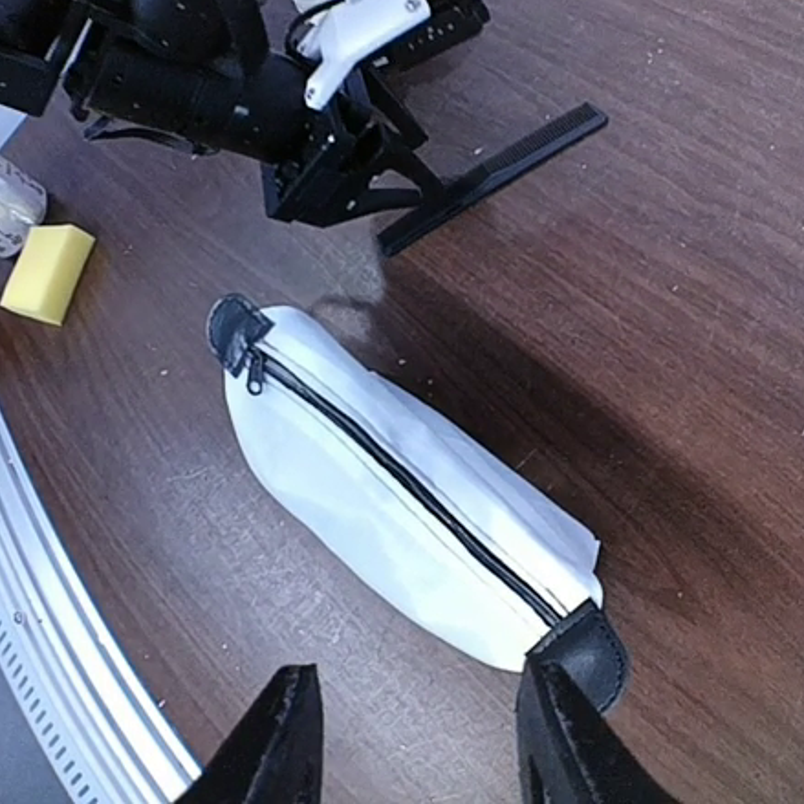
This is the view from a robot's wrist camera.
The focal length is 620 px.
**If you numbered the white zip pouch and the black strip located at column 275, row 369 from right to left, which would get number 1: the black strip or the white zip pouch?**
the white zip pouch

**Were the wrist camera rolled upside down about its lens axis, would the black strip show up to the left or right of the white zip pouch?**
right

